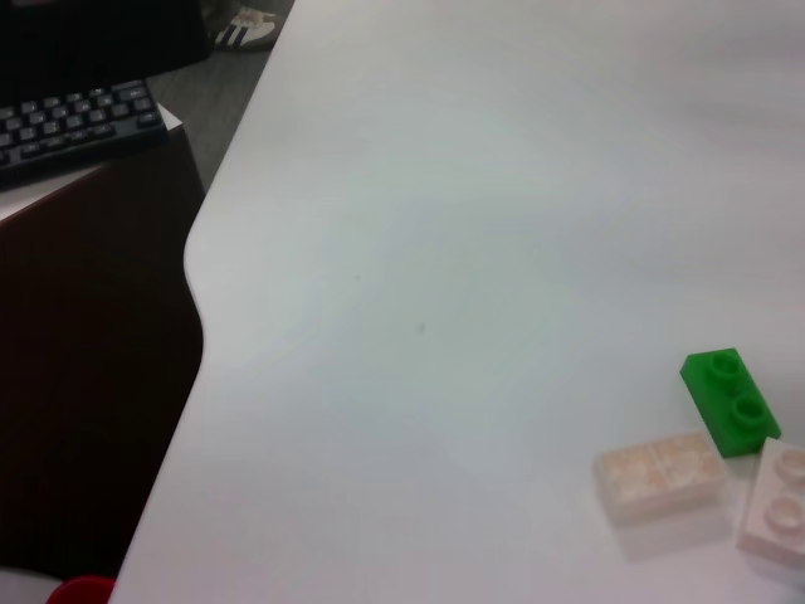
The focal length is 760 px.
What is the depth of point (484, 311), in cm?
25.9
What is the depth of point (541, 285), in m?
0.265
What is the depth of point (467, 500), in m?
0.216
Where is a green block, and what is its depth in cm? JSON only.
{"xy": [731, 403], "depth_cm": 22.1}
